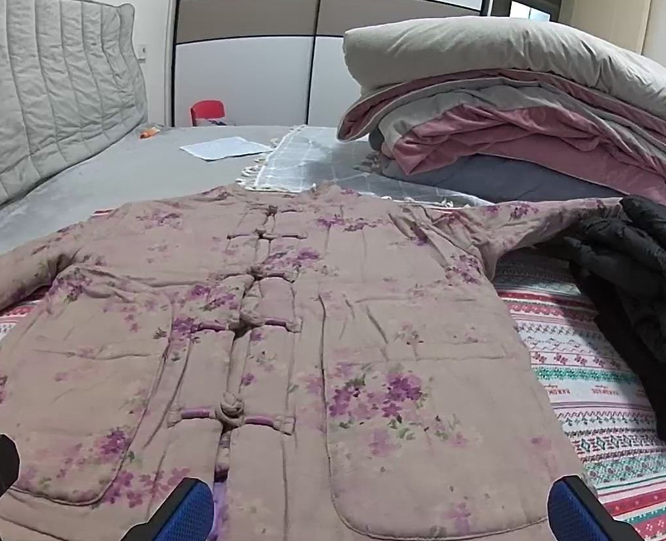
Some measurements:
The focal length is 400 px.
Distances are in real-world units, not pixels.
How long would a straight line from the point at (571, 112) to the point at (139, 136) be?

58 in

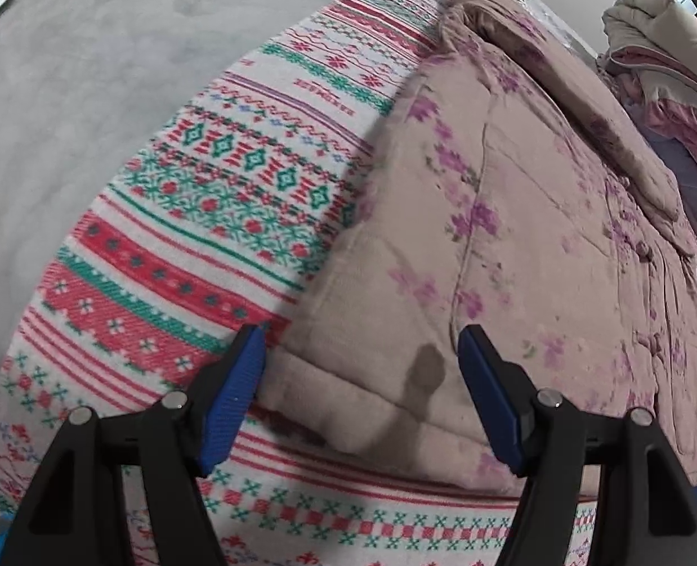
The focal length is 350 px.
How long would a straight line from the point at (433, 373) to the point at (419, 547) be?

3 in

